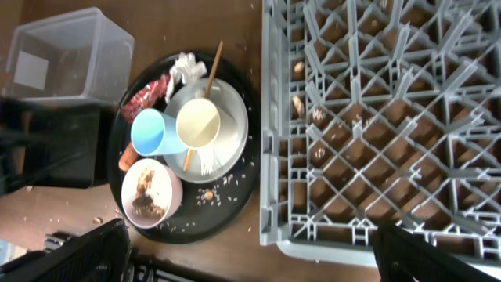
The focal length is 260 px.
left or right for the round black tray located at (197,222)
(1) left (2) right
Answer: (1) left
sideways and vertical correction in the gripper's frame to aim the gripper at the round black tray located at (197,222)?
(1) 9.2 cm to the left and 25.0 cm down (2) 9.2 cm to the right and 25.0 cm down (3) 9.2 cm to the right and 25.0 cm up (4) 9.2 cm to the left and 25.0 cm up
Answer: (1) 9.2 cm to the left and 25.0 cm down
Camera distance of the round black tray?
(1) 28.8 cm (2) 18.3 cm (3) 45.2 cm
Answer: (3) 45.2 cm
